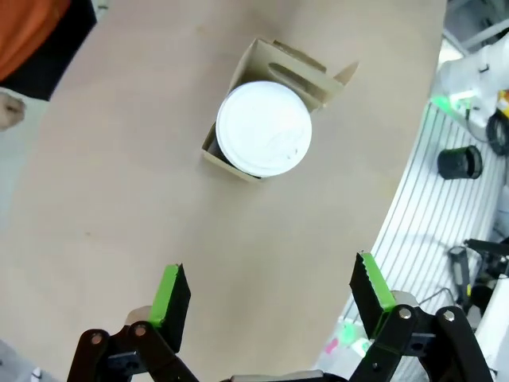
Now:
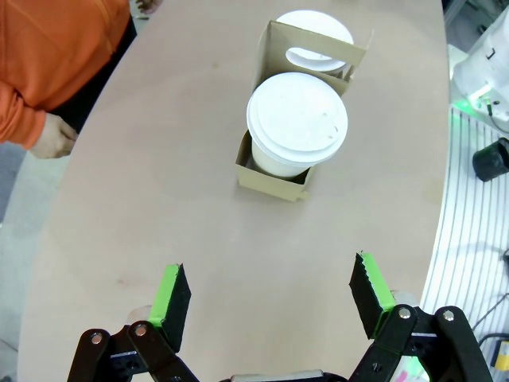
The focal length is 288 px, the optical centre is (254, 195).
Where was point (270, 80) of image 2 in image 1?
[247, 87]
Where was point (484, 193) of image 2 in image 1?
[442, 190]
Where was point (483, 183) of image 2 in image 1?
[444, 180]
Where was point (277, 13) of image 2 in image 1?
out of view
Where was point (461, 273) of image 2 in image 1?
[404, 259]
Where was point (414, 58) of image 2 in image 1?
[403, 54]
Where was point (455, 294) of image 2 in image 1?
[394, 278]
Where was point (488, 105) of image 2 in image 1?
[467, 109]
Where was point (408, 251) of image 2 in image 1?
[352, 239]
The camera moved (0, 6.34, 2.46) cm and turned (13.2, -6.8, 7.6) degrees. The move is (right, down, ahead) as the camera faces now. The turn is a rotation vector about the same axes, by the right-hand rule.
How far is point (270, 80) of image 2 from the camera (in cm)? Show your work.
In image 1: (247, 87)
Lens distortion: too large to triangulate
Depth by eye ≈ 23.9 cm
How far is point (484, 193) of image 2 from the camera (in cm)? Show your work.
In image 1: (442, 190)
Lens distortion: too large to triangulate
Depth by eye ≈ 55.3 cm
